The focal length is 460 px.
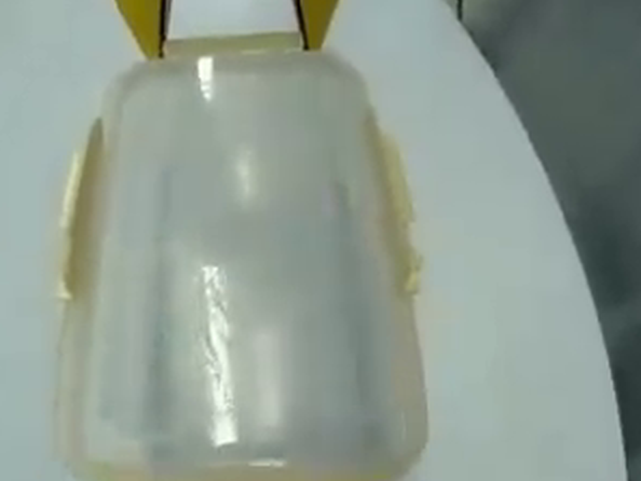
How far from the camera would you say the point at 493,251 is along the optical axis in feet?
0.829

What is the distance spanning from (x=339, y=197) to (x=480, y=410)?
12.8cm

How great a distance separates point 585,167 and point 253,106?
0.287 metres

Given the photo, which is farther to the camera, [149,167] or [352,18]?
[352,18]

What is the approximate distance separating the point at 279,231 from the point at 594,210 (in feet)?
0.986

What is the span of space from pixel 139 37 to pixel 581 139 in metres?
0.331

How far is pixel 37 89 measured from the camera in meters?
0.292

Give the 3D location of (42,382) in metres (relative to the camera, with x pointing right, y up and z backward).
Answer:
(-0.144, -0.073, -0.198)

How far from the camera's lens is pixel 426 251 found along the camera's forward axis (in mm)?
249

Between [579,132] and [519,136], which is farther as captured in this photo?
[579,132]

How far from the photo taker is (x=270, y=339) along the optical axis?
17.0cm

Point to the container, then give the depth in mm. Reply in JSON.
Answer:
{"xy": [236, 285], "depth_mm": 179}

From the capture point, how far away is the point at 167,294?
17.6 cm

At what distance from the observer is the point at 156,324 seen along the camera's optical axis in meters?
0.170

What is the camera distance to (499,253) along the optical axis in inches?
9.95

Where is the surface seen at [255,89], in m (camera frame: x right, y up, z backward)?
(-0.027, 0.069, -0.199)

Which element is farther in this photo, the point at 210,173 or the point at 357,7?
the point at 357,7

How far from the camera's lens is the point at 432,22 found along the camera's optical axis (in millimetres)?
345
